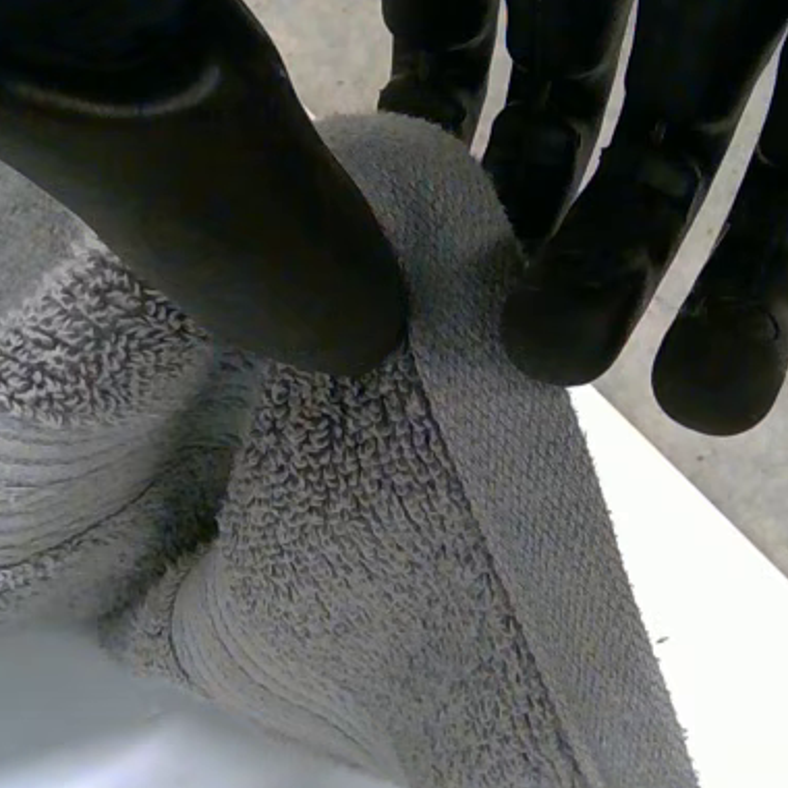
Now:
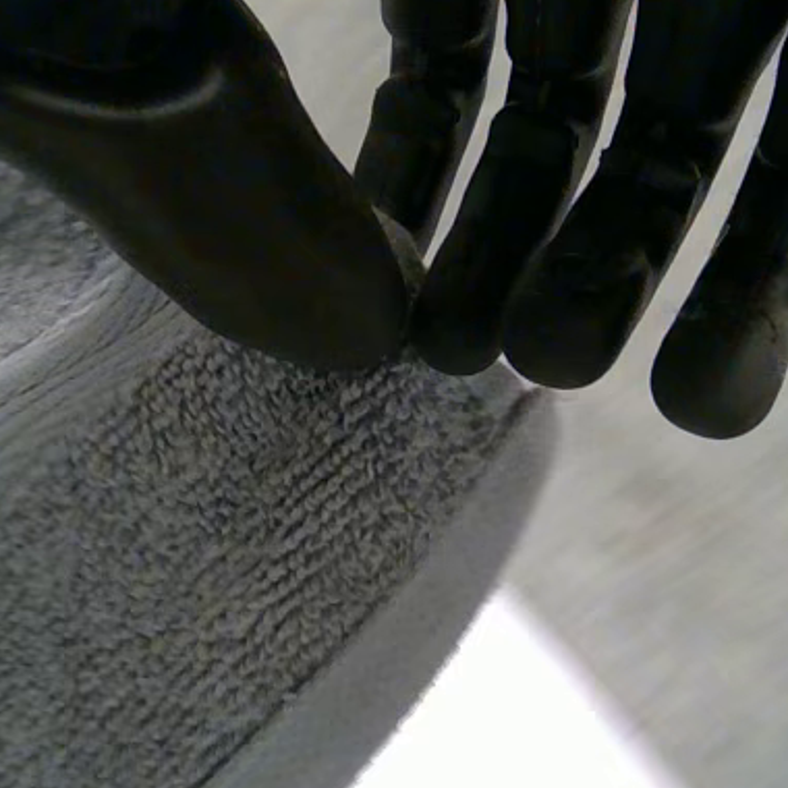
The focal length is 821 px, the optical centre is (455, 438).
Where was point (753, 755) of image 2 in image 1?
out of view
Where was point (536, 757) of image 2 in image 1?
[721, 626]
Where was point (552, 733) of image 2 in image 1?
[737, 605]
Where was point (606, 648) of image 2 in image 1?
out of view
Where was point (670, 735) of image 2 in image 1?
out of view
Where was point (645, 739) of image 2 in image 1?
out of view
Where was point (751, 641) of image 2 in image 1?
out of view
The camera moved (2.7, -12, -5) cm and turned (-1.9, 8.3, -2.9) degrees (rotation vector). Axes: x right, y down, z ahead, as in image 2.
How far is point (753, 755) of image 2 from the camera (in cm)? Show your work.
Same point in image 1: out of view, so can't triangulate
Depth by eye ≈ 64.5 cm
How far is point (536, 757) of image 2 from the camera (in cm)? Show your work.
Same point in image 1: (721, 626)
Lens distortion: small
Corrected for the turn = (721, 626) rotated by (1.9, -8.3, 2.9) degrees = (585, 601)
Shift in y = 601 - 757 = -156 px
Pixels from centre = 601 - 438 = 163 px
Depth = (focal length · move down - pixels from centre · move ahead) / shift = (821 · (-12) - 163 · (-5)) / (-156) = (-9852 - (-815)) / (-156) = -9037 / (-156) = 57.9 cm
